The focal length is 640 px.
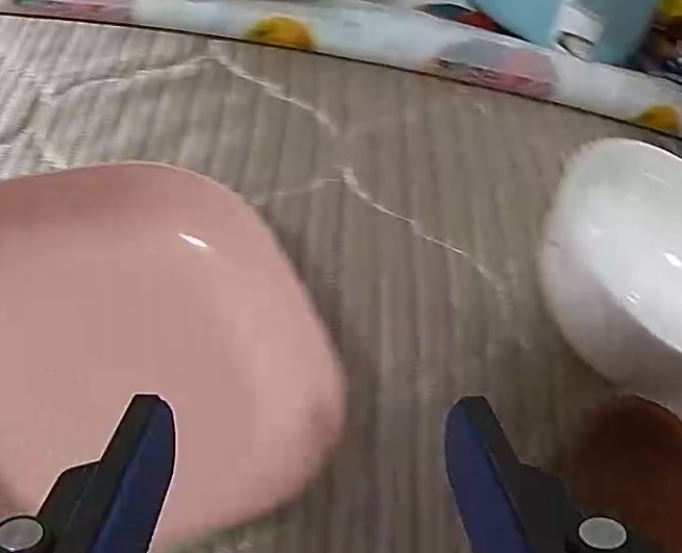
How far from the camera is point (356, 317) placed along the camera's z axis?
260mm

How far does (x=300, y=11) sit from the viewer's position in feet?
1.08

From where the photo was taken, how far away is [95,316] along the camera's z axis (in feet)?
0.72

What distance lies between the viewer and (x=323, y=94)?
13.03 inches

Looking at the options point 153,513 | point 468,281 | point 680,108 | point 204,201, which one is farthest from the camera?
point 680,108

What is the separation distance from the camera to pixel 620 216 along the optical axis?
29.0 centimetres

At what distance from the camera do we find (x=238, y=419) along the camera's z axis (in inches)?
8.42

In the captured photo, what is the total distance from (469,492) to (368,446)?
130 mm

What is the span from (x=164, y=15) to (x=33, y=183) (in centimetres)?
15.1

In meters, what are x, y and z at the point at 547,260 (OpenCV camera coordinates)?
(0.086, -0.006, 0.256)

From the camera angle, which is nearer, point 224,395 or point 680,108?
point 224,395

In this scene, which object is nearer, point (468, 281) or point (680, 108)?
point (468, 281)

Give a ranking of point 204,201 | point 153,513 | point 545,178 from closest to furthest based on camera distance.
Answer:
1. point 153,513
2. point 204,201
3. point 545,178

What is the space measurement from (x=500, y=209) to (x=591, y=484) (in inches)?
5.78

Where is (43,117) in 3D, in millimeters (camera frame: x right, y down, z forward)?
(-144, -77, 281)

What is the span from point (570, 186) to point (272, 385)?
142 mm

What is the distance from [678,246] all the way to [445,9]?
0.750ft

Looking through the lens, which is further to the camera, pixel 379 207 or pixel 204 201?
pixel 379 207

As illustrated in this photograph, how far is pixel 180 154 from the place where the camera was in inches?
11.26

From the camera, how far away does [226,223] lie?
0.772ft

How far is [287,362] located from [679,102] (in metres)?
0.32

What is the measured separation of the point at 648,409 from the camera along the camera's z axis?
23.2 centimetres

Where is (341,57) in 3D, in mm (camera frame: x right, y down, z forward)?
(1, -124, 351)
